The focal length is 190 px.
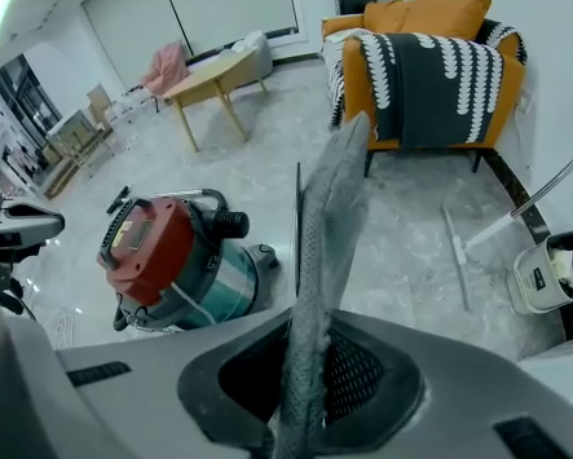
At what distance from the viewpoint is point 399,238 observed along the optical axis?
640 mm

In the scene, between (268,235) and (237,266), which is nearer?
(237,266)

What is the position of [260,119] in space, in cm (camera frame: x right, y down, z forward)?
(-21.2, -84.6, 138.4)

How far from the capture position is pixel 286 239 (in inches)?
29.88

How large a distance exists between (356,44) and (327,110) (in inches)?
35.58

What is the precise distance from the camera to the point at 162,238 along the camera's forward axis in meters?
0.302

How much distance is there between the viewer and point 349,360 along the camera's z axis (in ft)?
0.221

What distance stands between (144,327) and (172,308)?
10.0 centimetres

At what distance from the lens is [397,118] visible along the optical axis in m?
0.519

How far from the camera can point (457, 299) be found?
1.563 feet

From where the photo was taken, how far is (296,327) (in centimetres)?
8.3

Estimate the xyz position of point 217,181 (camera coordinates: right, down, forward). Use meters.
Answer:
(-0.392, -0.267, 1.072)

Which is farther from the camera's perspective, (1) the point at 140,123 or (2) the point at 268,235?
(1) the point at 140,123

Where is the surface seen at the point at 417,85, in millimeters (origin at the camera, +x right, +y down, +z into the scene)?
(378, -420, 416)

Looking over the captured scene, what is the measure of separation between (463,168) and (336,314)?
1.095m

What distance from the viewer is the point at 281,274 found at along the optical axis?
0.687 meters

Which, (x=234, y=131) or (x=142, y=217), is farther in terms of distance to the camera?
(x=234, y=131)

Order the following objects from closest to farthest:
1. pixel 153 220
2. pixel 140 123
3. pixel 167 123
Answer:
1. pixel 153 220
2. pixel 167 123
3. pixel 140 123

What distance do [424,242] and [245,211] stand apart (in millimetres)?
752

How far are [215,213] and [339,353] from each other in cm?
32.9

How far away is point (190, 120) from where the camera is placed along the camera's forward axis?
1.803m

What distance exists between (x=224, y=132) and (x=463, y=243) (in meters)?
1.622

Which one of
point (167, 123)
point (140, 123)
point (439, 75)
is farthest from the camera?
point (140, 123)
